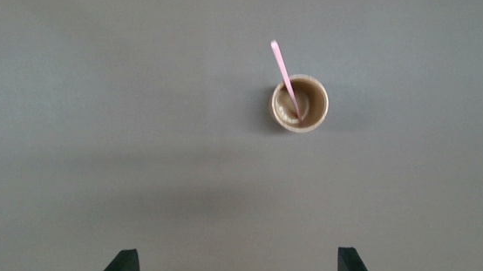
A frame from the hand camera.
how far is the hand from the cup @ (312,98) at the finger tips Answer: 39.8 centimetres
